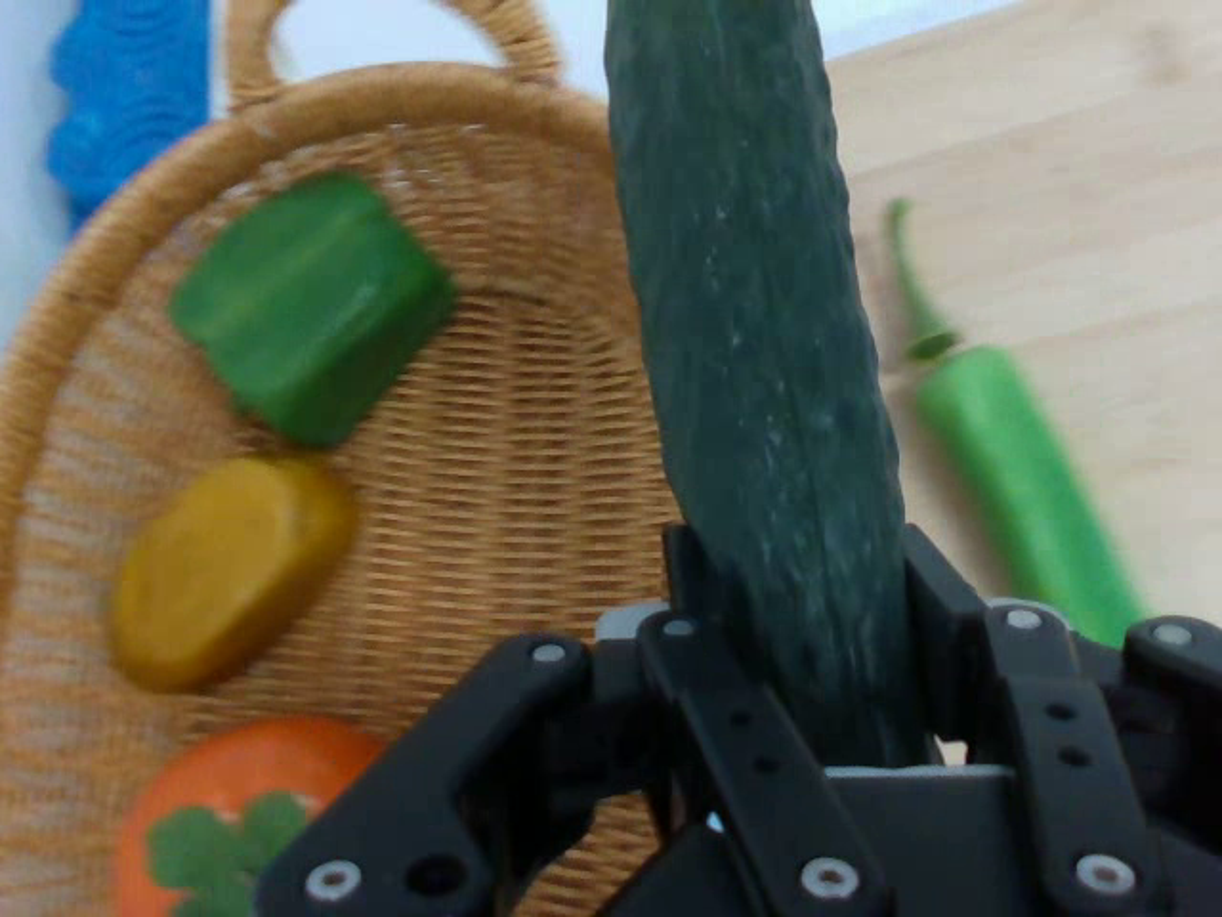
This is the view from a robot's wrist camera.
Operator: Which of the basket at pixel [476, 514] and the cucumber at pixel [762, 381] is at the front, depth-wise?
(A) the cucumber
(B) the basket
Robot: (A)
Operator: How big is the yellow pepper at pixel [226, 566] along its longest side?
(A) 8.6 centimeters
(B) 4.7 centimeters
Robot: (A)
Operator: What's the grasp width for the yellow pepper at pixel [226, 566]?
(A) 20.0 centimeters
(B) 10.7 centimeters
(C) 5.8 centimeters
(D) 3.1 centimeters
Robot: (C)
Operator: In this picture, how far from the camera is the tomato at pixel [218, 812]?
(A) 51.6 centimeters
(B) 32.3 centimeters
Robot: (B)
